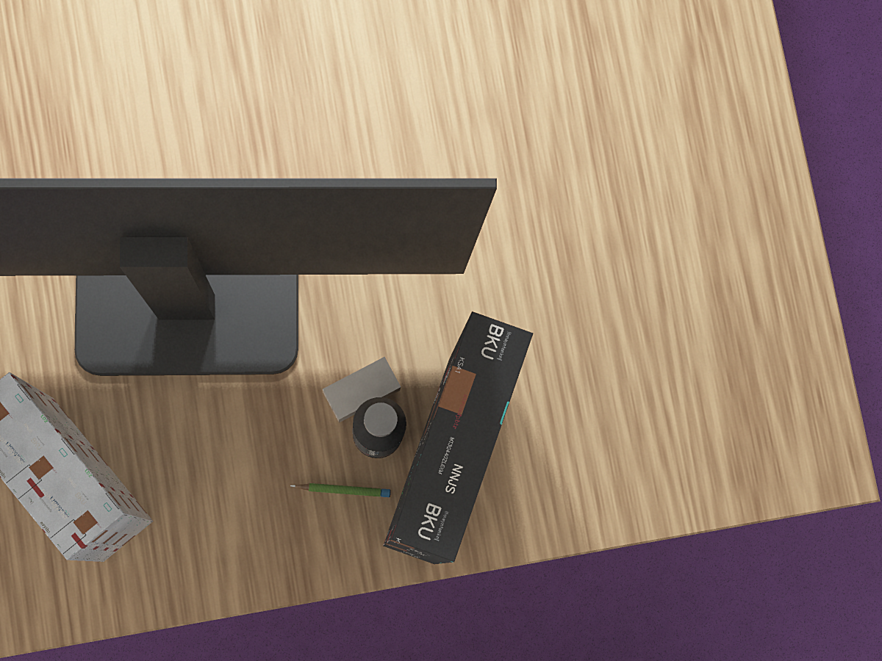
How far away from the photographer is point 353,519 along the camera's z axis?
153.4 cm

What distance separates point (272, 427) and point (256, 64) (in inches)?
14.77

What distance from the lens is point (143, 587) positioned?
1.512 meters

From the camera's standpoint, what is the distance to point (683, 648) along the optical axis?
241.2 centimetres

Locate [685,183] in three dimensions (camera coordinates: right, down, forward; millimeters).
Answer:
(252, -151, 1607)

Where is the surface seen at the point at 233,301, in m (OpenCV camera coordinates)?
(-0.207, -0.029, 1.550)

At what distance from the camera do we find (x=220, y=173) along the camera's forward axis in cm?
158.0

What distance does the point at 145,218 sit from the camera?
1.222 m

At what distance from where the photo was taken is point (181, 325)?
1.544 meters

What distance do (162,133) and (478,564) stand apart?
539mm

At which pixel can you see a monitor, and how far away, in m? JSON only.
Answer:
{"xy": [223, 241], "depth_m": 1.309}

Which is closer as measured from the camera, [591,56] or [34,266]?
[34,266]

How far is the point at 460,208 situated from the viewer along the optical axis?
47.49 inches

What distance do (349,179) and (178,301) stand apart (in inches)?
14.21

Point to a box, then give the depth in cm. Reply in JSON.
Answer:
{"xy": [458, 440], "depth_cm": 125.8}

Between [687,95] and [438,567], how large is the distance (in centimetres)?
55.2

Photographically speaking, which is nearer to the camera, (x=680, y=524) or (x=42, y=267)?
(x=42, y=267)

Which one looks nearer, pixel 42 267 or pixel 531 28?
pixel 42 267

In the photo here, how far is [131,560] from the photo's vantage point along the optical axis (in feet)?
4.972
